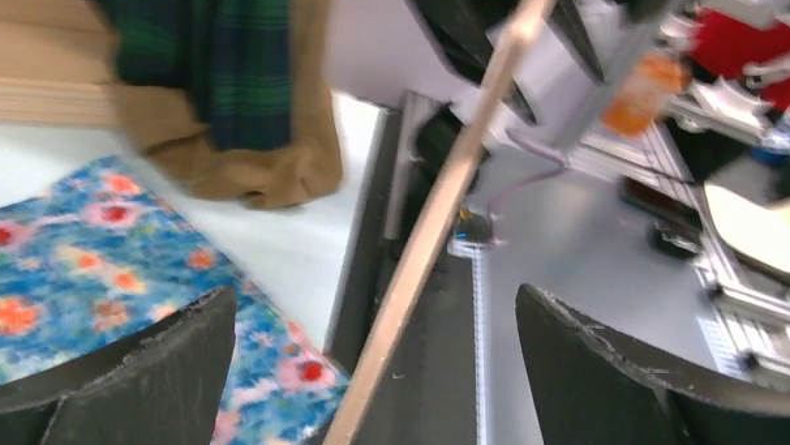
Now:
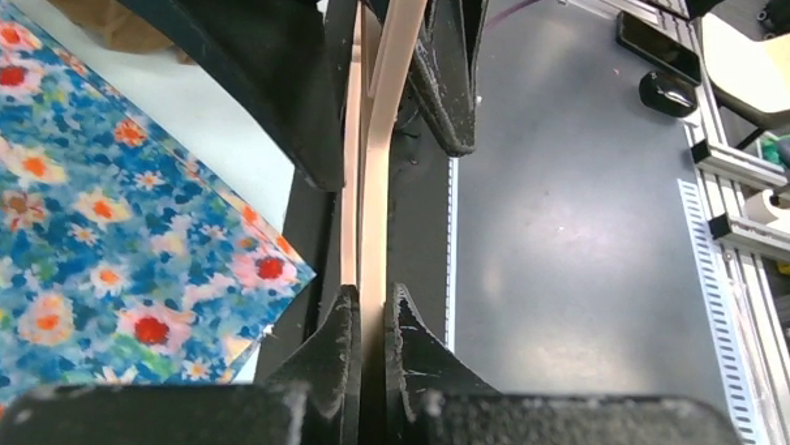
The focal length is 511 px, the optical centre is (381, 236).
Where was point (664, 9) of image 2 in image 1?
[660, 174]
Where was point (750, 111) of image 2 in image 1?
[769, 269]
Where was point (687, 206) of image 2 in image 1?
[711, 342]
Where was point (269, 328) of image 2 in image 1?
[307, 430]
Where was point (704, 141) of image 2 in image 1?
[716, 282]
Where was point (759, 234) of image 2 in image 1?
[788, 368]
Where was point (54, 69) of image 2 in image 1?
[146, 210]
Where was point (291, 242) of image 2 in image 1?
[330, 357]
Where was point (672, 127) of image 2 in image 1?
[683, 270]
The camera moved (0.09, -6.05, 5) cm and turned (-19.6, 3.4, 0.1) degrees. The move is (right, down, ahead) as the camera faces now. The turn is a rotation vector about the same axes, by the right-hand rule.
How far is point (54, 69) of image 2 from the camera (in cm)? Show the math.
Match in image 1: (146, 210)
Lens distortion: small
With the camera's turn undone = (146, 210) rotated by (19.6, -3.4, -0.1) degrees = (86, 21)
Shift in y = 21 - 69 = -48 px
Pixels from centre = 21 - 236 = -215 px
Depth = (focal length · move down - pixels from centre · move ahead) / shift = (511 · (-6.05) - (-215) · 5) / (-48) = (-3091.55 - (-1075)) / (-48) = -2016.55 / (-48) = 42.0 cm
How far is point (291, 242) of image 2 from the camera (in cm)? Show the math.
Match in image 1: (330, 357)
Lens distortion: small
With the camera's turn undone = (330, 357) rotated by (19.6, -3.4, -0.1) degrees = (300, 180)
Shift in y = 180 - 242 = -62 px
Pixels from centre = 180 - 236 = -56 px
Depth = (focal length · move down - pixels from centre · move ahead) / shift = (511 · (-6.05) - (-56) · 5) / (-62) = (-3091.55 - (-280)) / (-62) = -2811.55 / (-62) = 45.3 cm
